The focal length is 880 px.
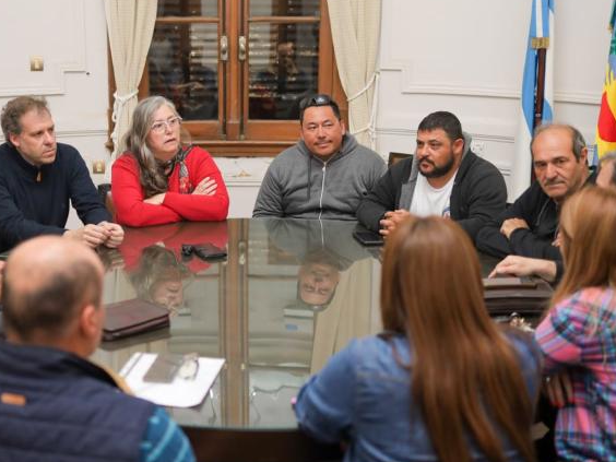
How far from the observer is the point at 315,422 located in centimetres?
170

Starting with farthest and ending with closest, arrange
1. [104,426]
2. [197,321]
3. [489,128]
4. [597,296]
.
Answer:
[489,128] > [197,321] > [597,296] > [104,426]

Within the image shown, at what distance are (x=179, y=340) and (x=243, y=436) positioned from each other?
57cm

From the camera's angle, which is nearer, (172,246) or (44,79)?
(172,246)

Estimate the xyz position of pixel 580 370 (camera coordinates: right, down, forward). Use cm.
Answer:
(60, 31, 200)

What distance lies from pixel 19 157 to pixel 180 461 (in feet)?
8.27

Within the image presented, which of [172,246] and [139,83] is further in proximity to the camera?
[139,83]

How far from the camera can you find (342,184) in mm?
4021

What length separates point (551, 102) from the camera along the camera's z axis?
16.6ft

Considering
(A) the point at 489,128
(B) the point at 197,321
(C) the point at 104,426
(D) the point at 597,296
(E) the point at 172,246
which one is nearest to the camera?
(C) the point at 104,426

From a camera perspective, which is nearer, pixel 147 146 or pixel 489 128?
pixel 147 146

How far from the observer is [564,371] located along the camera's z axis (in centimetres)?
200

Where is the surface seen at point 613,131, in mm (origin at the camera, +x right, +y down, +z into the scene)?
(1571, -512, 4697)

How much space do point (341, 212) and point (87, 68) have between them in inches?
97.0

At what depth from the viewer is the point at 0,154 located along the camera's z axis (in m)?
3.57

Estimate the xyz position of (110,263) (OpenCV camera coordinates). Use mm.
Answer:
(-687, 114, 3034)

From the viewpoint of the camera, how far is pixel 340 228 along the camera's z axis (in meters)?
3.68

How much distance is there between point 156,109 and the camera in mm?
3666

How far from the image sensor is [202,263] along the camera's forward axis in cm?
306

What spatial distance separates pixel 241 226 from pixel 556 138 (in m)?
1.28

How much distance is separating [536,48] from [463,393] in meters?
3.84

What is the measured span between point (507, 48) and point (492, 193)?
215cm

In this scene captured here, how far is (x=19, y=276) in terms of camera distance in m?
1.45
